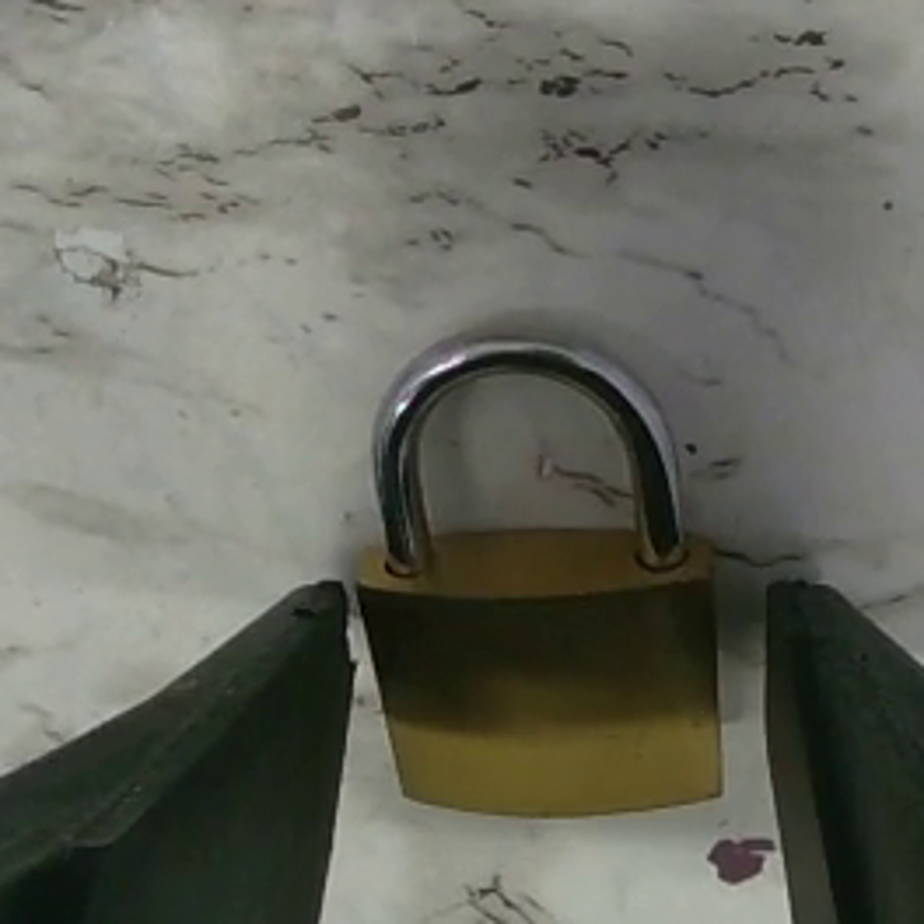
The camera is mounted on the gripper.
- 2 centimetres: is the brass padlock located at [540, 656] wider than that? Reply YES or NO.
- YES.
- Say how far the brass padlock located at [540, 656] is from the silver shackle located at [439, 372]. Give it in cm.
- Approximately 3.1 centimetres.
